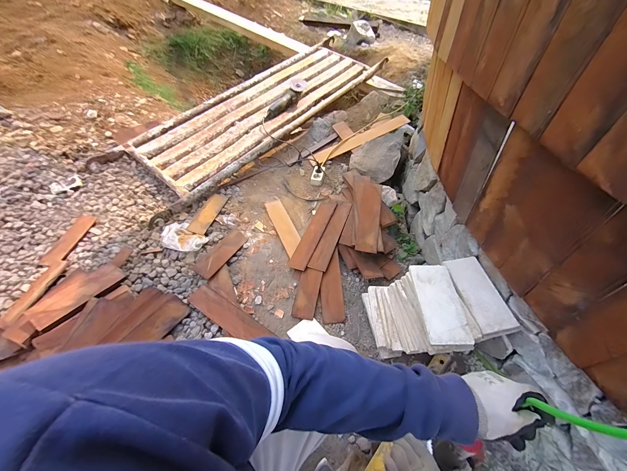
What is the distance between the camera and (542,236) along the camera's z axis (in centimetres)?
52.4

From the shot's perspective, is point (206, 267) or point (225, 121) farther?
point (225, 121)

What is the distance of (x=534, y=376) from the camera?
2.093ft

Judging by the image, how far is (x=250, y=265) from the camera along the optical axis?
3.370 ft

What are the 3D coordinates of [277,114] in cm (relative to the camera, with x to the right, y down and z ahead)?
(-20.3, -67.4, 147.5)

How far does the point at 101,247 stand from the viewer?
3.316ft

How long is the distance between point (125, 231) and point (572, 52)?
1347 mm

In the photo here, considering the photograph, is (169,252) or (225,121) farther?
(225,121)

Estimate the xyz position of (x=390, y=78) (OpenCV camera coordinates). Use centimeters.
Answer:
(60.8, -124.2, 207.8)

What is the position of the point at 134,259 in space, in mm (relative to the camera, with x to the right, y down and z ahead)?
(-672, 92, 989)

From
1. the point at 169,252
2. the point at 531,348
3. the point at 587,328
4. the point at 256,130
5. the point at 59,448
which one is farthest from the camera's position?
the point at 256,130

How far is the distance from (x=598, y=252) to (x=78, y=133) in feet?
6.561

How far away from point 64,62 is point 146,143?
104.1 cm

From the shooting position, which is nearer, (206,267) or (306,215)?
(206,267)

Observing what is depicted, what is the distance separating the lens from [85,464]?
0.362 ft

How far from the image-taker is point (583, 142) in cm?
38.0

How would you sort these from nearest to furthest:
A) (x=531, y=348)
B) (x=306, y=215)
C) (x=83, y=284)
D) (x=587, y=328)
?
(x=587, y=328)
(x=531, y=348)
(x=83, y=284)
(x=306, y=215)

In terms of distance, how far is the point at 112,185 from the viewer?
1205 millimetres

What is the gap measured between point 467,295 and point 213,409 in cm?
68.4

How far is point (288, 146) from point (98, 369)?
148.4 centimetres

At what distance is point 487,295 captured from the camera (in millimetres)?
671

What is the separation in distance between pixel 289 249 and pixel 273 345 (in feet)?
2.439

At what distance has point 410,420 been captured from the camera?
316 millimetres
